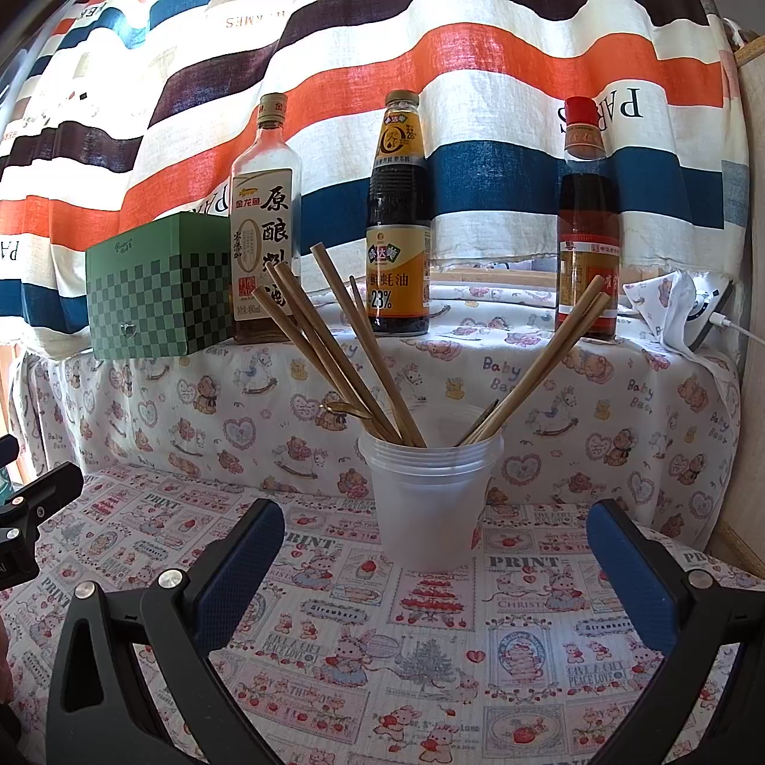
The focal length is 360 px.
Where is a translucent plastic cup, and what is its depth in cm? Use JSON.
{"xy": [428, 492], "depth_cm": 21.1}
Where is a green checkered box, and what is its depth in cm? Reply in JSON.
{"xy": [157, 280], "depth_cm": 24.4}
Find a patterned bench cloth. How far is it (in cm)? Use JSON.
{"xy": [510, 657], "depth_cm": 16.4}
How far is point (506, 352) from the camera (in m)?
0.282
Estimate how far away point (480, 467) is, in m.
0.212
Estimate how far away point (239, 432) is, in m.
0.305
